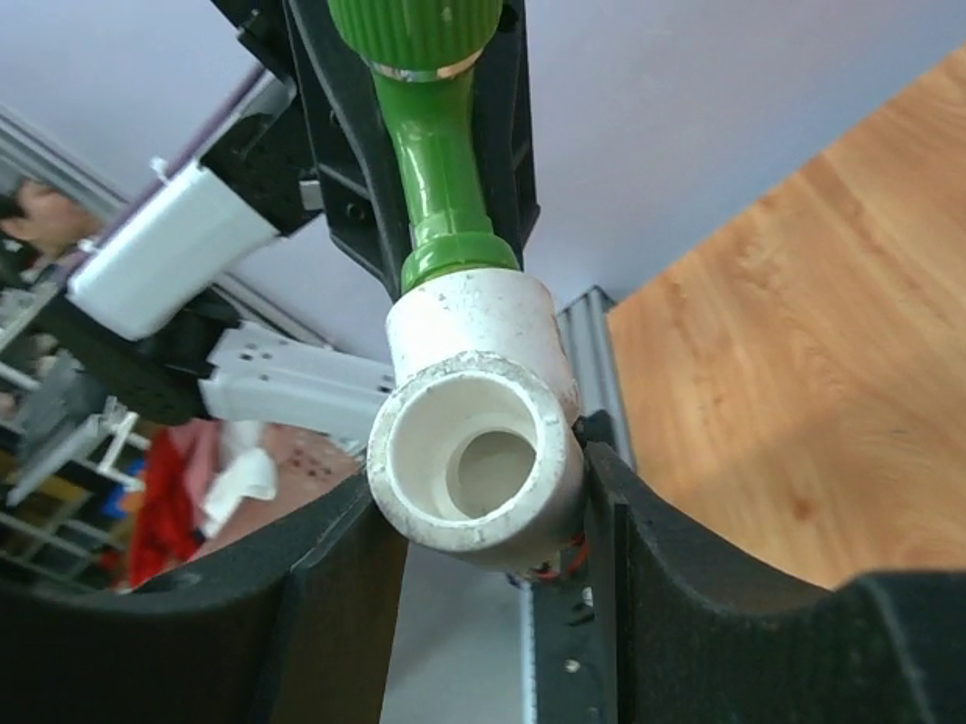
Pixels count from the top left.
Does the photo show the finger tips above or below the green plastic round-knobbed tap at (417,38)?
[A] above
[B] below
[B] below
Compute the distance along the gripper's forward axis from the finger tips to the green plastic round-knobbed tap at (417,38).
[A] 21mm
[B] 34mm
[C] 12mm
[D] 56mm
[D] 56mm
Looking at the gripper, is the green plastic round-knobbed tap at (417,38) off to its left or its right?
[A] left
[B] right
[A] left
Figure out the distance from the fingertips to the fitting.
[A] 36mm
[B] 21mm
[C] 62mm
[B] 21mm
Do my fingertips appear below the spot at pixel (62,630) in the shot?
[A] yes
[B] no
[B] no
